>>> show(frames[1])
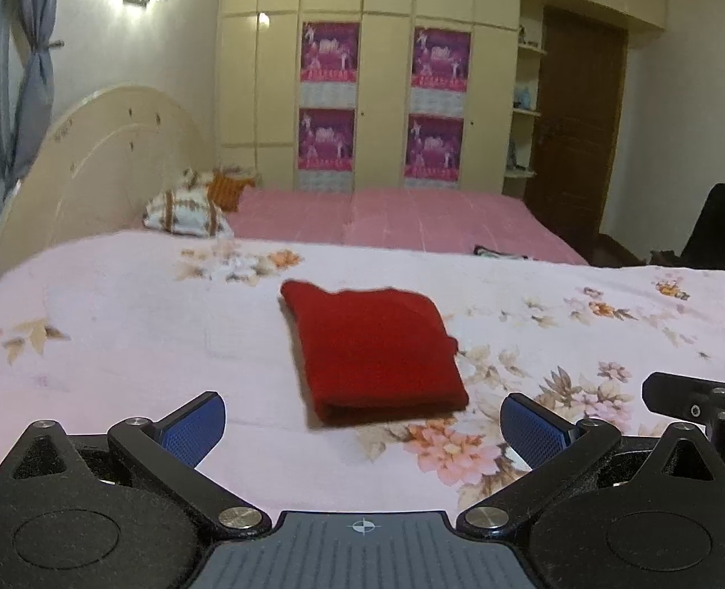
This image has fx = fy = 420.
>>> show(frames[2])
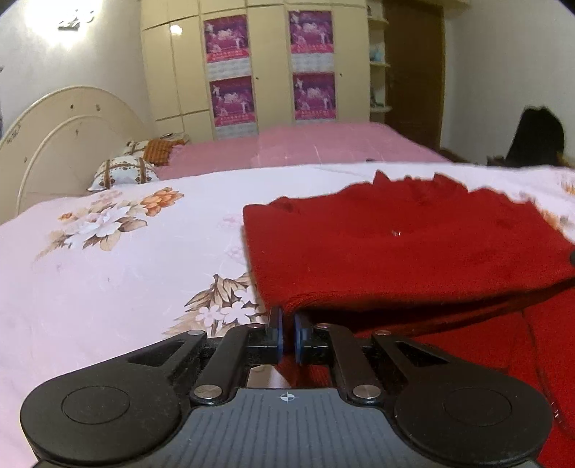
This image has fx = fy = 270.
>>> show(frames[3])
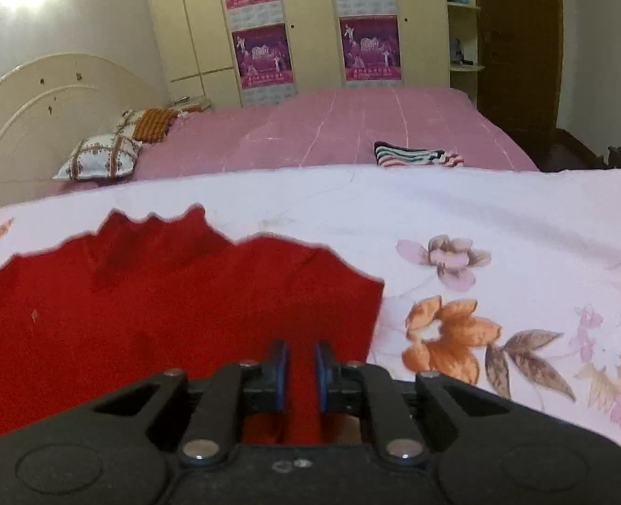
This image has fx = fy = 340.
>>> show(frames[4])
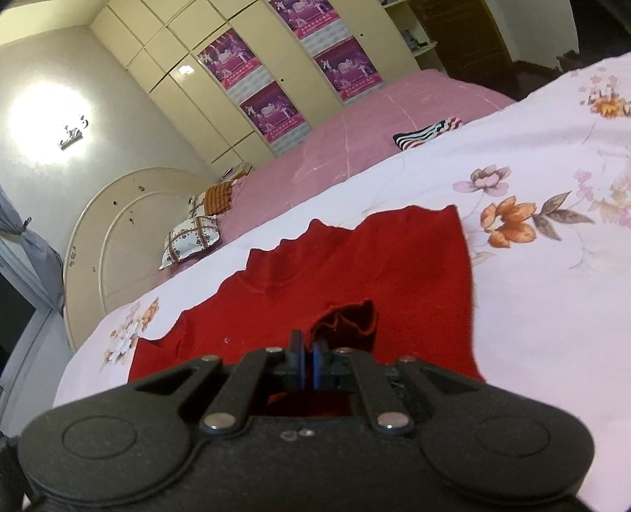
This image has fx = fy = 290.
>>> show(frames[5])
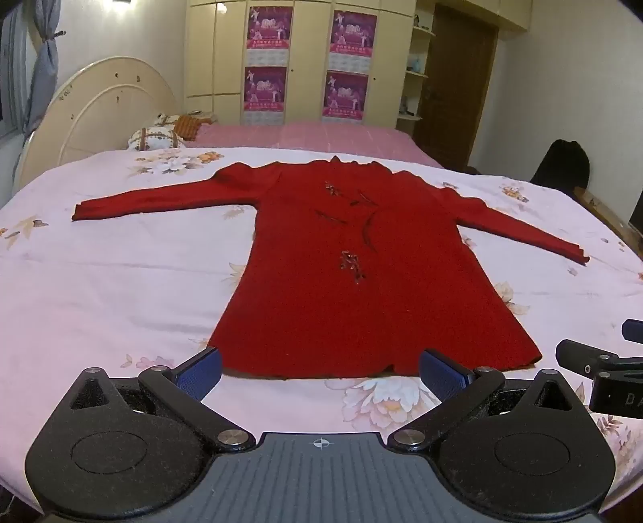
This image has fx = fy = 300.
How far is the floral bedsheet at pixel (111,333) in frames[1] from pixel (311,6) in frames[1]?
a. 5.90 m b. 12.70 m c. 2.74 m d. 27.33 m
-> c
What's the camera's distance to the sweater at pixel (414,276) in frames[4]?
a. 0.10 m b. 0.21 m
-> b
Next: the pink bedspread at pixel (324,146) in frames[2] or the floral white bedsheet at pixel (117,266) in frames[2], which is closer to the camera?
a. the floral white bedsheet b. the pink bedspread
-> a
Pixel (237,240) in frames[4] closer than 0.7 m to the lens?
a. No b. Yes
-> b
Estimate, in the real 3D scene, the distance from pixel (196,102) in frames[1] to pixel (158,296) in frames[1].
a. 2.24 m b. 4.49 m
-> a
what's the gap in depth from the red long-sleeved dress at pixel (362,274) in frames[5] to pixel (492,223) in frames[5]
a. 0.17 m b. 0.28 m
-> a
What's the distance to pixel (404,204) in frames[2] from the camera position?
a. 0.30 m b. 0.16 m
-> a
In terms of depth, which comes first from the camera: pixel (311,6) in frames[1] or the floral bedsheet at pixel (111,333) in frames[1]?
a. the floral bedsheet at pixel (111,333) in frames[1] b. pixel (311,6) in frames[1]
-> a
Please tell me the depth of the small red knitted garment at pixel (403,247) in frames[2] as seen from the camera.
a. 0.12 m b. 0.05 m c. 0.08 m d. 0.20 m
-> d
